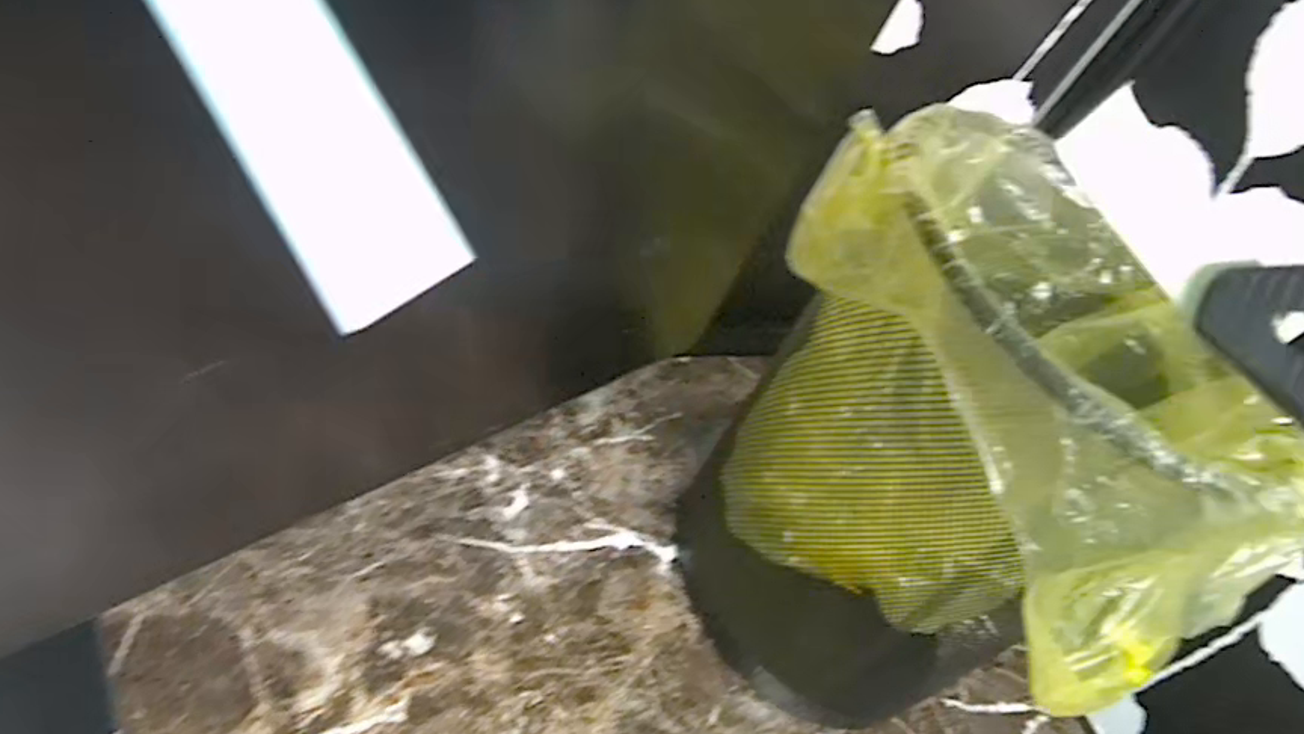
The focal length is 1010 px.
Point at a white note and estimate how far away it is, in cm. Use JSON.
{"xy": [275, 52], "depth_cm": 14.9}
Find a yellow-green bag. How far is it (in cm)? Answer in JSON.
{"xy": [942, 428], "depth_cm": 47.1}
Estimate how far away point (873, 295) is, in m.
0.458
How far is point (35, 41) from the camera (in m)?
0.146
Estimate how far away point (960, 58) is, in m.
0.688
